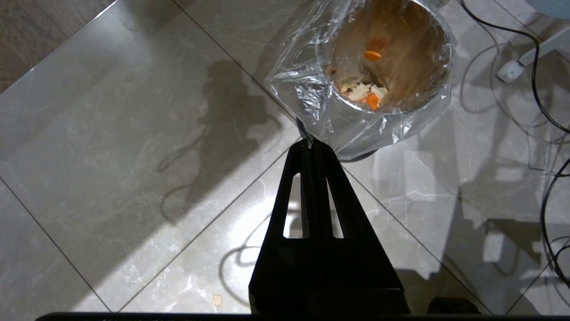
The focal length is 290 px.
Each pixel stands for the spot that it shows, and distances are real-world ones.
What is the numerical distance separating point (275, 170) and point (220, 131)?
0.165m

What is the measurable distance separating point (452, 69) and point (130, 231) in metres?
0.706

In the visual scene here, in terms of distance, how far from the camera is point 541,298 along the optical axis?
649 millimetres

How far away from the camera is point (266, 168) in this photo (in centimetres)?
69.6

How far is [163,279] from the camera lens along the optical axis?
652mm

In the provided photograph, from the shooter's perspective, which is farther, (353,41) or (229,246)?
(229,246)

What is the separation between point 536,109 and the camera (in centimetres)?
71.7

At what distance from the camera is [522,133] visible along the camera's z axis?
707 millimetres

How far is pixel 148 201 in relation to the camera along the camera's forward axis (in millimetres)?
679

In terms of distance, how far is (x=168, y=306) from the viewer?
64.2cm

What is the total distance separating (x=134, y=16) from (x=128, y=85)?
195mm

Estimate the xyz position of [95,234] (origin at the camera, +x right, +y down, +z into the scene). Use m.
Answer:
(-0.436, 0.155, 0.665)

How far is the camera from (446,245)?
26.21 inches

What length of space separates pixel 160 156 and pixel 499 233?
0.816 metres

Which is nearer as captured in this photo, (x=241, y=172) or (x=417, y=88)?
(x=417, y=88)

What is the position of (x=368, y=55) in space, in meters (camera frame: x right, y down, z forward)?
(0.166, -0.220, 0.573)

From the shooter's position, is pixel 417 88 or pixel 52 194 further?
pixel 52 194

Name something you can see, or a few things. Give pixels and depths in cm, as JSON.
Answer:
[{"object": "bin", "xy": [446, 67], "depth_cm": 40.7}]
